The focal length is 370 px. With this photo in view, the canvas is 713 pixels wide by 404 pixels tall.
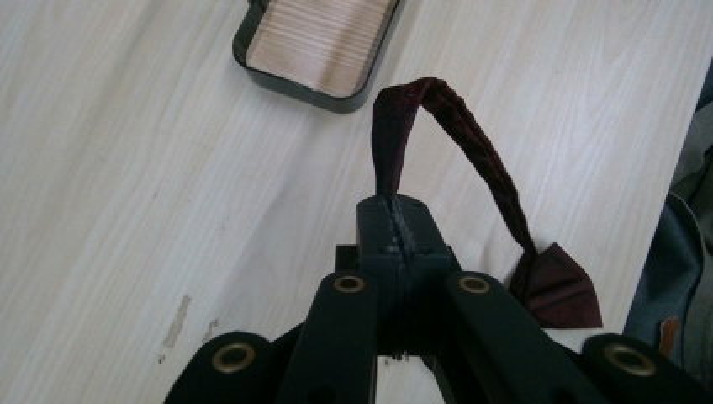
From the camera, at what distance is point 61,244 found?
268 mm

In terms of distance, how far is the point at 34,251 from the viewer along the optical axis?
268 millimetres

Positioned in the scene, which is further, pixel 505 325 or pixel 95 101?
pixel 95 101

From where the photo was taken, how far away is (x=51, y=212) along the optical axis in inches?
10.65

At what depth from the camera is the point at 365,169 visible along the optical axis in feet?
0.875

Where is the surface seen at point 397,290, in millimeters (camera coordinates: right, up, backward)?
(9, -20, -84)

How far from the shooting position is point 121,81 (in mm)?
282

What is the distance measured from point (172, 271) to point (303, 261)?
3.76 inches

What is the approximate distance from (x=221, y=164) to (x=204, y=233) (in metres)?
0.052

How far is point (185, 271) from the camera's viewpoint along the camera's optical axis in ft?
0.859

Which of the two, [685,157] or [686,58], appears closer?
[686,58]

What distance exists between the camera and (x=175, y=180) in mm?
270

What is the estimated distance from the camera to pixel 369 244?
88mm

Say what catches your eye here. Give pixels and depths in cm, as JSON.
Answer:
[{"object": "bow", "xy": [557, 287], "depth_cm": 24.2}, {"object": "strap", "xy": [396, 143], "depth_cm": 12.1}]

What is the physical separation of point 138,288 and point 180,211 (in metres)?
0.063

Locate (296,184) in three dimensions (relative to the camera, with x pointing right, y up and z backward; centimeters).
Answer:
(-4.4, 1.3, -26.7)

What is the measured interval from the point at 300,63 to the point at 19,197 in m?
0.235

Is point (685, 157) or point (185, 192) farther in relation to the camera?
point (685, 157)
